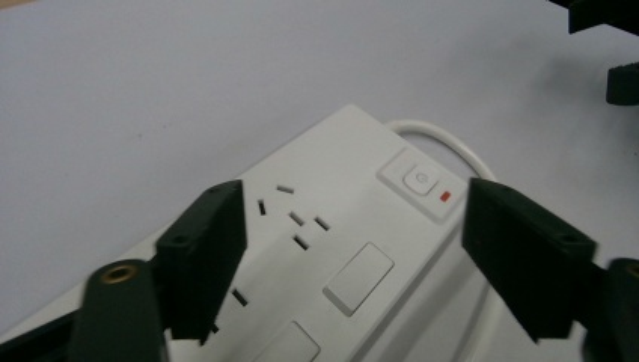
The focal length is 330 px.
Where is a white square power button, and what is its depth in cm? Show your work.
Pixel: (419, 178)
Opposite edges: (412, 170), (431, 187)
Size in pixels = √((431 − 412)² + (187 − 170)²) = 25 px
Real size ≈ 1.2 cm
Depth = focal length × real size ÷ size in pixels = 330 × 1.2 ÷ 25 = 15.8 cm
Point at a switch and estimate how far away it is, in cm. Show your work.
Pixel: (348, 288)
Opposite edges: (346, 265), (371, 291)
Size in pixels = √((371 − 346)² + (291 − 265)²) = 36 px
Real size ≈ 1.3 cm
Depth = focal length × real size ÷ size in pixels = 330 × 1.3 ÷ 36 = 11.9 cm
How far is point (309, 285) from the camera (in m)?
0.12
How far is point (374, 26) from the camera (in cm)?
28.8
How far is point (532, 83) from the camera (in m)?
0.26
